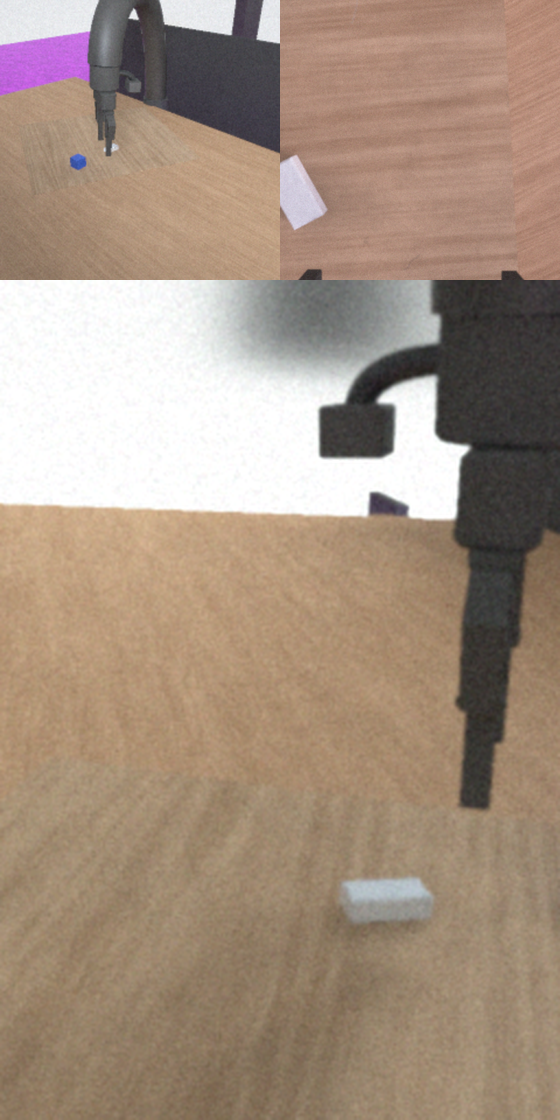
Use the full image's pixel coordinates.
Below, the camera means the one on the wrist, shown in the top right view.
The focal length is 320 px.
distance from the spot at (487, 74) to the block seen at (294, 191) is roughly 12.5 centimeters
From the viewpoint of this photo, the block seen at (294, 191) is 17.2 centimeters away.
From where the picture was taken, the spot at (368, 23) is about 17.9 centimeters away.
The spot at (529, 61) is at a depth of 18.6 centimeters.
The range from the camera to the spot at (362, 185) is 18.5 centimeters.
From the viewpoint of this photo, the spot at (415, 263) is 19.0 centimeters away.
